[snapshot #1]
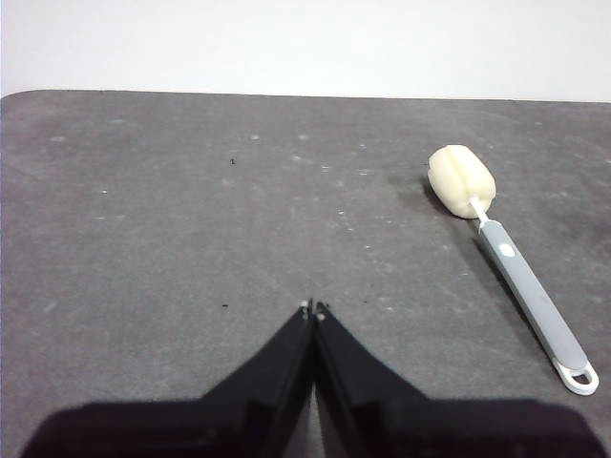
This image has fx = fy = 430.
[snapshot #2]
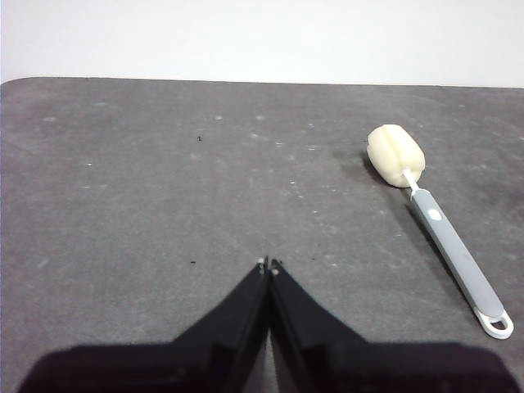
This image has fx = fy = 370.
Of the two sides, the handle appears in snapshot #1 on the right.
